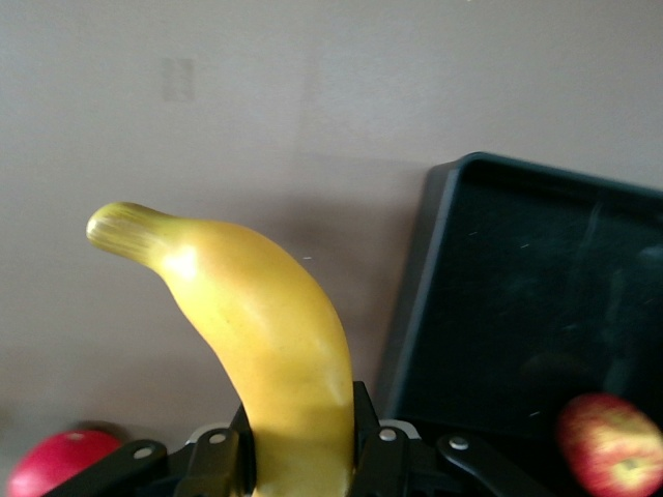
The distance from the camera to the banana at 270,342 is 112 mm.
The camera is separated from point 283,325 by 113 mm.
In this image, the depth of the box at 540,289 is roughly 329 mm.
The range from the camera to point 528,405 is 356 mm.
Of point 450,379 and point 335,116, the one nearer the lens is point 335,116.
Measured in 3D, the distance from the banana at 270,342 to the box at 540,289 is 287 mm.
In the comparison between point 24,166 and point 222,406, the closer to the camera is point 24,166.
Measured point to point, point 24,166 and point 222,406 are 251 mm apart.
